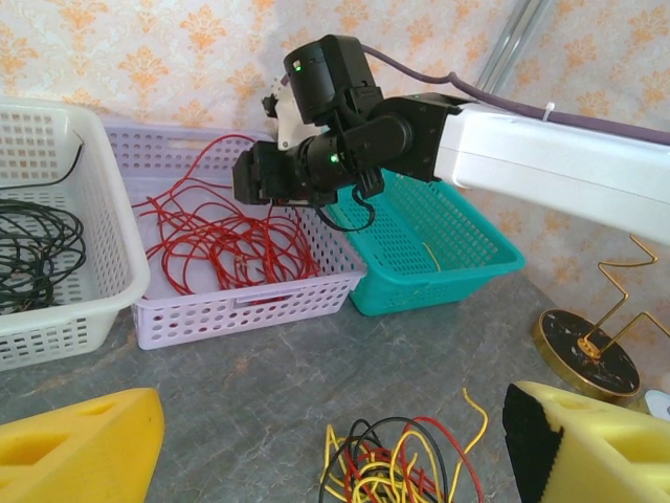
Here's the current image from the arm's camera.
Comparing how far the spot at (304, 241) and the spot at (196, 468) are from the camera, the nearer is the spot at (196, 468).
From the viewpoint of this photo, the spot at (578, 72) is 69.7 cm away.
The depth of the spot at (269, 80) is 62.4 cm.
